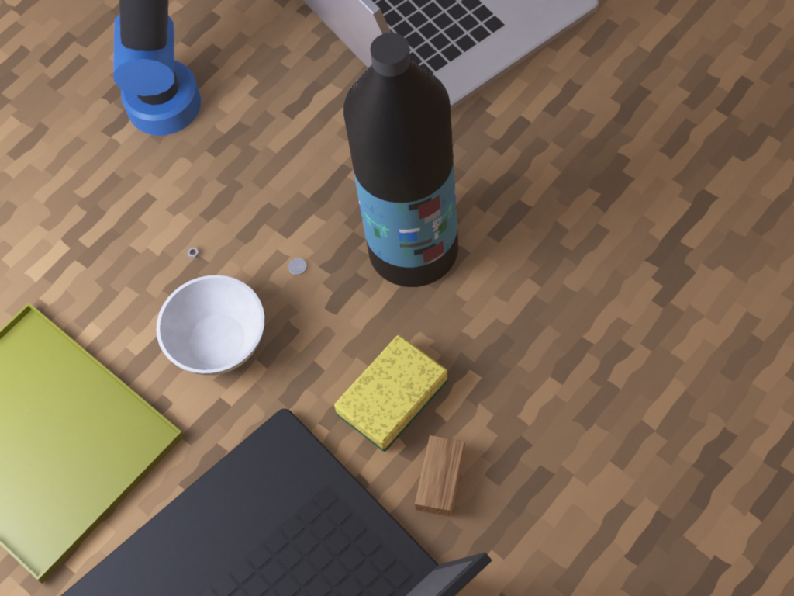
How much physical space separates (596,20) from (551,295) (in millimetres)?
329

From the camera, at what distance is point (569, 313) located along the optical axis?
4.171ft

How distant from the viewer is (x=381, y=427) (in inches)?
47.46

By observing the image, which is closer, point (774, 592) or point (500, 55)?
point (774, 592)

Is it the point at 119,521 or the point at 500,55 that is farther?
the point at 500,55

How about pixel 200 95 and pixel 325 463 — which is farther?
pixel 200 95

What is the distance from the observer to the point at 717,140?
134.7 centimetres

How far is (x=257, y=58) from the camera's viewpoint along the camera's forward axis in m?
1.43

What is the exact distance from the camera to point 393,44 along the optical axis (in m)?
1.04

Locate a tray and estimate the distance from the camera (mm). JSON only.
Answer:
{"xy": [66, 442], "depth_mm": 1243}

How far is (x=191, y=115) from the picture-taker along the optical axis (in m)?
1.39

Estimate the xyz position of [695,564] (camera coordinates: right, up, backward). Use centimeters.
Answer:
(25.5, -22.7, -115.4)

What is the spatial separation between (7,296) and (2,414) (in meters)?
0.12

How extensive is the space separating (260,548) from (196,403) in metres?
0.16

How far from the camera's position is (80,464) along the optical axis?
1232 mm

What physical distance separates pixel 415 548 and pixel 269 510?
13.3cm

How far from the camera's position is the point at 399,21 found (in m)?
1.43

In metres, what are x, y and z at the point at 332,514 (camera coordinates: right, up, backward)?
(-0.057, -0.189, -1.184)

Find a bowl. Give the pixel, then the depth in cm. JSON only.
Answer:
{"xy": [210, 325], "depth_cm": 128.7}
